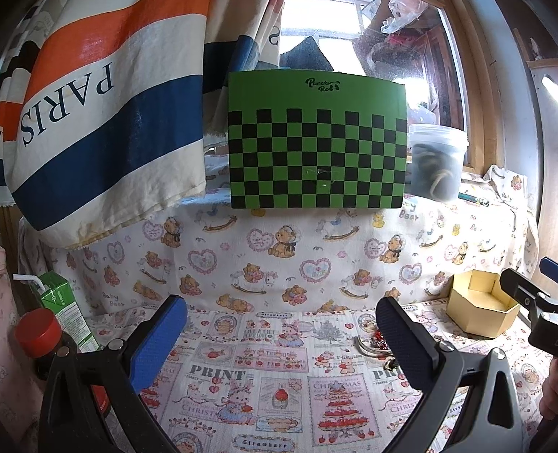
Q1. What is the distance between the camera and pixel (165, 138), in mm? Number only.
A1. 164

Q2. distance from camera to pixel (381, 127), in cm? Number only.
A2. 18.0

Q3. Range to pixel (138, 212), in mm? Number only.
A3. 179

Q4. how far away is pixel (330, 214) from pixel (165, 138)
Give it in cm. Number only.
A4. 17.8

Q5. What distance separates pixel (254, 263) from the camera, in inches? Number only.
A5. 9.7

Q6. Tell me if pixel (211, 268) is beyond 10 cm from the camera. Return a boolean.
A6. True

